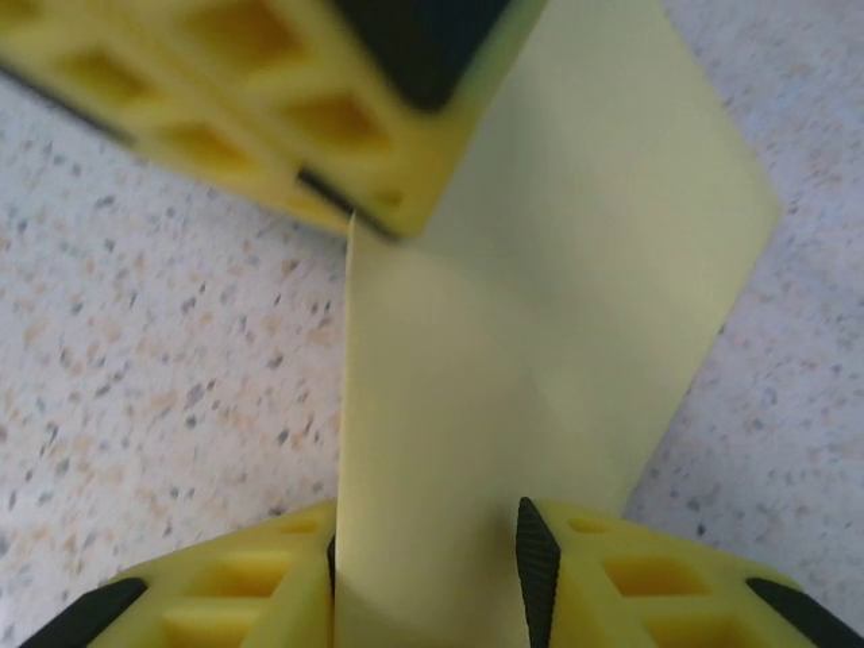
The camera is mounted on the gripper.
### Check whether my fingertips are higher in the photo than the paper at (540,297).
No.

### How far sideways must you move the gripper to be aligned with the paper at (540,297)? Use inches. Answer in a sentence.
The side offset from the fingertips to the paper at (540,297) works out to 0.8in to the right.

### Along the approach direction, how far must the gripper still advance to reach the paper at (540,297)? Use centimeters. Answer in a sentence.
The approach-axis offset between the TCP and the paper at (540,297) is 3.5cm.

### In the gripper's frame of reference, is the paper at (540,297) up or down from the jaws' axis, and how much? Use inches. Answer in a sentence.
The up/down move of the end effector in its own frame that lines it up with the paper at (540,297) is 1.1in up.

